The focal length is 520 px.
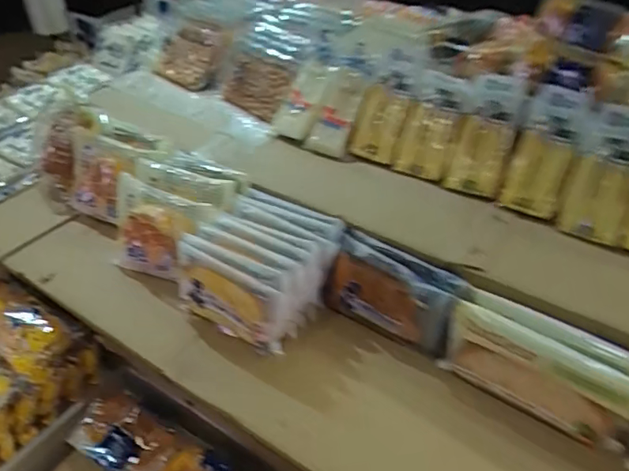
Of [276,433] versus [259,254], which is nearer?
[276,433]

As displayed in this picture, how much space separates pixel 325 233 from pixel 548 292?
0.26 m

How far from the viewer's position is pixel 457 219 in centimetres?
63.6

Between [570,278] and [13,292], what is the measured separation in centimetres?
71.2

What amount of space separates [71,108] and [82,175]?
0.10 m

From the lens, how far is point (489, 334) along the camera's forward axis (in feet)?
1.67

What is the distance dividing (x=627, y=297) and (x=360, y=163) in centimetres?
35.8

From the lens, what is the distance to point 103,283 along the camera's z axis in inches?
26.14

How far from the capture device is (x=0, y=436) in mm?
635

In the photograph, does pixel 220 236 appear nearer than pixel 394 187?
Yes

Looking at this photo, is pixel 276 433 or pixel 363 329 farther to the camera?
pixel 363 329

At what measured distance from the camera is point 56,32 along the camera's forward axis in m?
1.51

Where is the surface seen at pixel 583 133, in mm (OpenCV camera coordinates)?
(301, -114, 578)

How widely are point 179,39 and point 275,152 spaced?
1.156 feet

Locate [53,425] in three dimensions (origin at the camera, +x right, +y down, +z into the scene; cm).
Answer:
(-32.6, 23.7, 64.6)

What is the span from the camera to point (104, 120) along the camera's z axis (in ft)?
2.46

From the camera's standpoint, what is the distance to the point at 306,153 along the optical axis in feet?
2.39

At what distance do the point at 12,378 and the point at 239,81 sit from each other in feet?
1.68

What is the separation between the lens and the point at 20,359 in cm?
64.0

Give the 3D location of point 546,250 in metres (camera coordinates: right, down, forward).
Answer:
(0.267, 0.017, 0.596)

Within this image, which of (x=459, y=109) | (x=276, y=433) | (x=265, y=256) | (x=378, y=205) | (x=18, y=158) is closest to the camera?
(x=276, y=433)

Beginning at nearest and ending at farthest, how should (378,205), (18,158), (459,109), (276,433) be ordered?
(276,433), (459,109), (378,205), (18,158)

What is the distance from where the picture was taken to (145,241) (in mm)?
661
